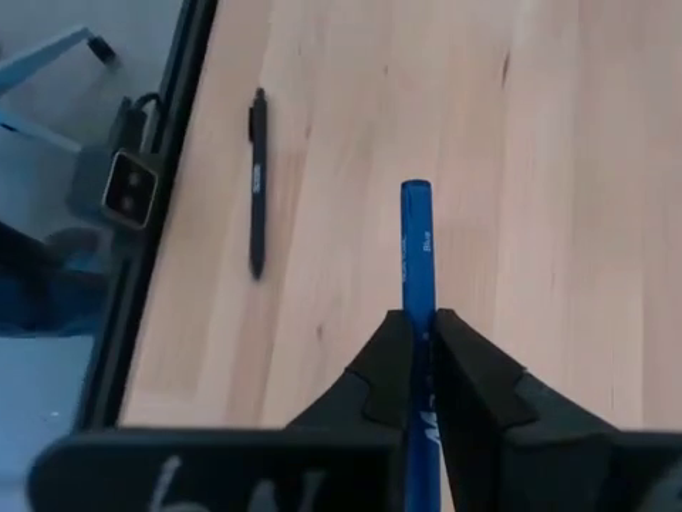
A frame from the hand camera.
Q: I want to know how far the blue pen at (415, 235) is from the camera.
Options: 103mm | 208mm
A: 103mm
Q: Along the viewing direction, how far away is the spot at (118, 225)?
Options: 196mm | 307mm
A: 307mm
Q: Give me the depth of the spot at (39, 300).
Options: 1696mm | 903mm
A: 903mm
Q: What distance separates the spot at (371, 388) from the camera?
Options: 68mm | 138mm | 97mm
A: 68mm
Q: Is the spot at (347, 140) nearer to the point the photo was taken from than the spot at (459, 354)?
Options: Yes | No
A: No
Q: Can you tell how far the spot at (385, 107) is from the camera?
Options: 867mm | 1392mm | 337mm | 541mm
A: 337mm
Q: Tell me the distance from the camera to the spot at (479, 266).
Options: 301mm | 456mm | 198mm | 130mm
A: 301mm
